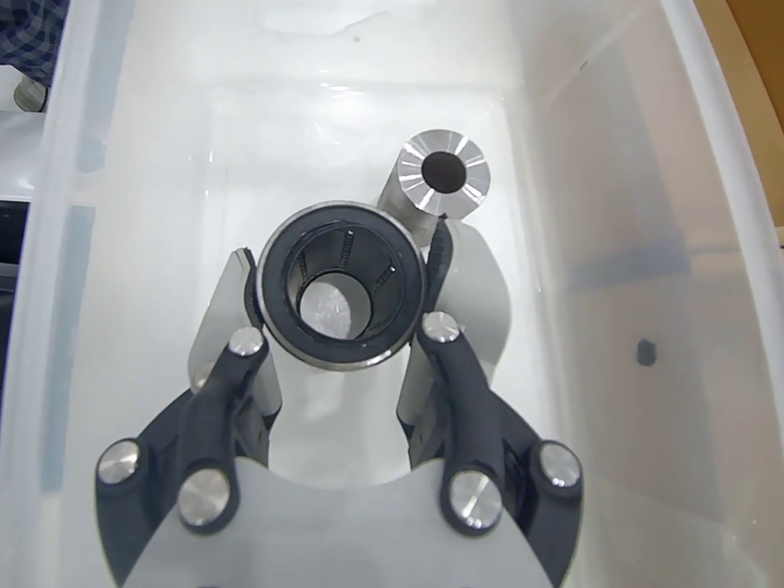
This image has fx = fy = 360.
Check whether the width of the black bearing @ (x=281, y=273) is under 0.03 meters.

No.

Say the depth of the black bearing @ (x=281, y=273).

About 0.108 meters.

